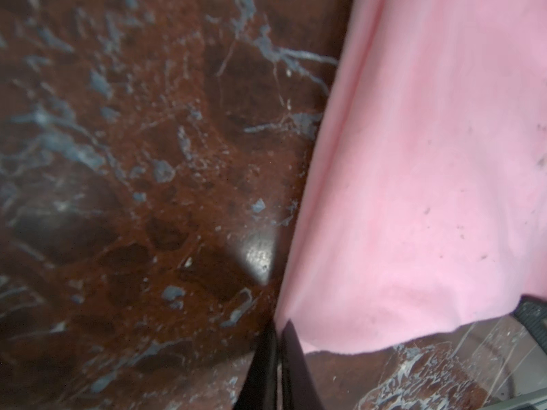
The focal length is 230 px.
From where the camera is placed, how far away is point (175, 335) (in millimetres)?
80

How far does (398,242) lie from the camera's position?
92mm

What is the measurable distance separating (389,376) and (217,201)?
6.32 inches

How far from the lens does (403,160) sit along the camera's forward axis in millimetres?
81

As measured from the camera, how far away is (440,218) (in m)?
0.094

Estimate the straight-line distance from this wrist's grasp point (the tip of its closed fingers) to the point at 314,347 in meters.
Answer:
0.020

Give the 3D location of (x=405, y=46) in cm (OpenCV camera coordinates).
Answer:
(4.1, -4.7, 7.1)

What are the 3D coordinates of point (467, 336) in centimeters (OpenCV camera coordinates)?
(15.4, 9.8, 17.9)

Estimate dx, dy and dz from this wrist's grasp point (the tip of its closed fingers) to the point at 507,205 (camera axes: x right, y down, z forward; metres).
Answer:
(0.116, -0.051, 0.018)

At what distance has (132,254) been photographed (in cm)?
6.6

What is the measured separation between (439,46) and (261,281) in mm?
96

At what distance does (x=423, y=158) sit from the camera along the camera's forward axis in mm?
82

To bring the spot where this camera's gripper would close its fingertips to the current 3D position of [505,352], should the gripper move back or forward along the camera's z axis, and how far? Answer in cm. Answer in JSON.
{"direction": "forward", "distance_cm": 13.9}

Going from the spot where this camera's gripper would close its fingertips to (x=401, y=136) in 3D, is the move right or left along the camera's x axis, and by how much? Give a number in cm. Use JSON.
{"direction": "right", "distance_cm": 4.4}

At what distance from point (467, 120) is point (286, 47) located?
0.073 meters

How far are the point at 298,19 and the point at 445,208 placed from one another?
0.086 meters

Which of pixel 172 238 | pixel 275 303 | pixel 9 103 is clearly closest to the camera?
pixel 9 103

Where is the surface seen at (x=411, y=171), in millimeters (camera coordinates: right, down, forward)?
(50, -11, 83)

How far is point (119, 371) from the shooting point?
0.249 ft

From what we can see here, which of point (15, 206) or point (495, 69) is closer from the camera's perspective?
point (15, 206)

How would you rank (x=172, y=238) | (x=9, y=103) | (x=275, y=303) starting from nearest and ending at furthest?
(x=9, y=103), (x=172, y=238), (x=275, y=303)

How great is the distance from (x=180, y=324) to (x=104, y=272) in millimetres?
29

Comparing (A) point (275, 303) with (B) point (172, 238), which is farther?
(A) point (275, 303)

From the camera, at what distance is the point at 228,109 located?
2.55 inches

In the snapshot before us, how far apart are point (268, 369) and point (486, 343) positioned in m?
0.246

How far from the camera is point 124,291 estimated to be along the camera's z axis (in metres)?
0.069
